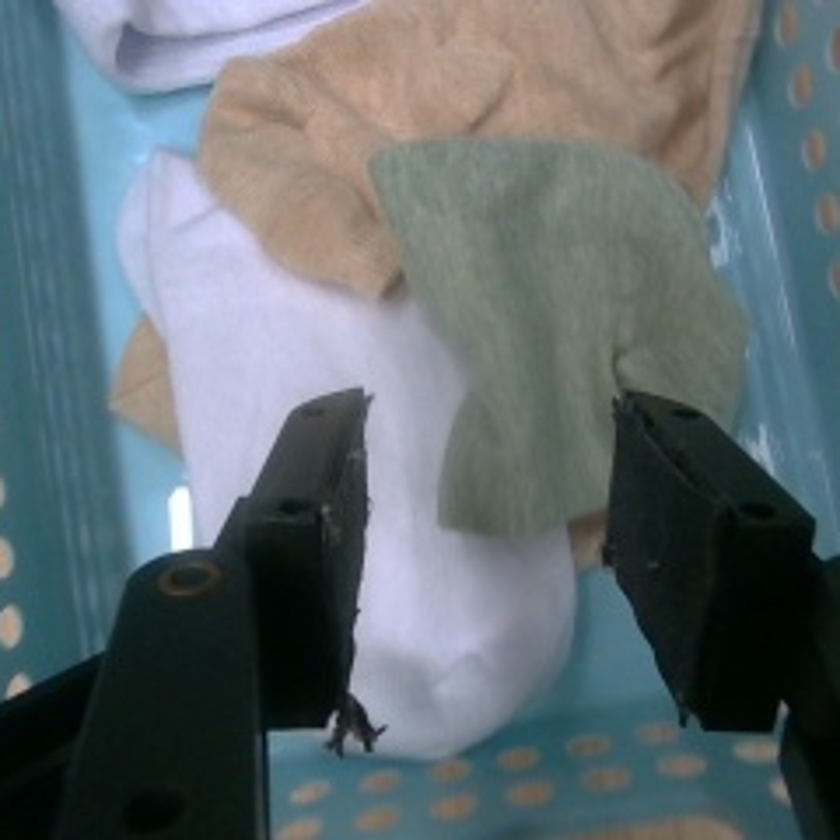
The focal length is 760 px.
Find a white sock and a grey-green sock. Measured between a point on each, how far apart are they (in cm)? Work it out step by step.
White sock: at (274, 341), depth ~ 16.6 cm
Grey-green sock: at (582, 309), depth ~ 15.8 cm
Difference across the image ~ 6.6 cm
Depth difference = 16.6 - 15.8 = 0.8 cm
Total distance = sqrt(difference across the image**2 + depth difference**2) = sqrt(6.6**2 + 0.8**2) = 6.6 cm
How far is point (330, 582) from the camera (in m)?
0.076
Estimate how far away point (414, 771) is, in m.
0.165
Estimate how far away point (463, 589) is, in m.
0.164
